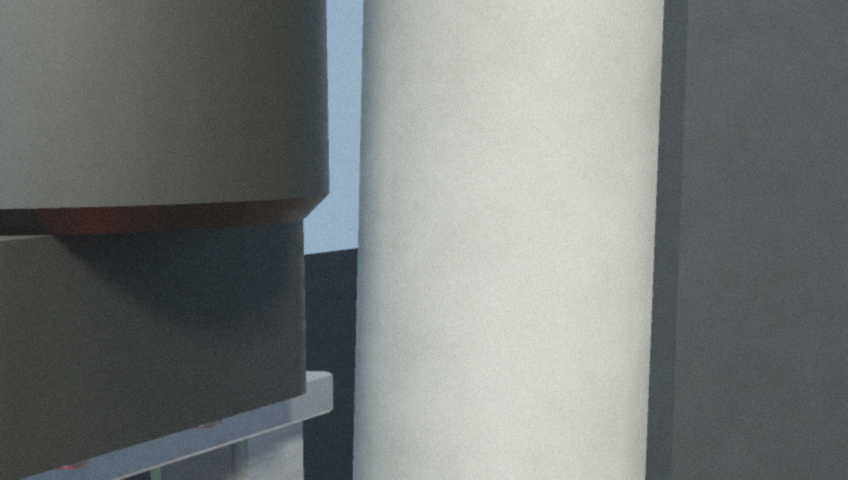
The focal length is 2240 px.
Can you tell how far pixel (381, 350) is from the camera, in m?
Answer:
0.57 m
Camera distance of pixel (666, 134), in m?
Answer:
2.11 m
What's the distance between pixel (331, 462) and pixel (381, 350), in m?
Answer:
3.51 m
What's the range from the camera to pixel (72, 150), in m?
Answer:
0.24 m
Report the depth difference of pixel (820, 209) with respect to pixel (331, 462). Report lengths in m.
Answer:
-1.84 m
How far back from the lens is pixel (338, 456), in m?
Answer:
4.09 m
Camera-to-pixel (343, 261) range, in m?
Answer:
5.85 m
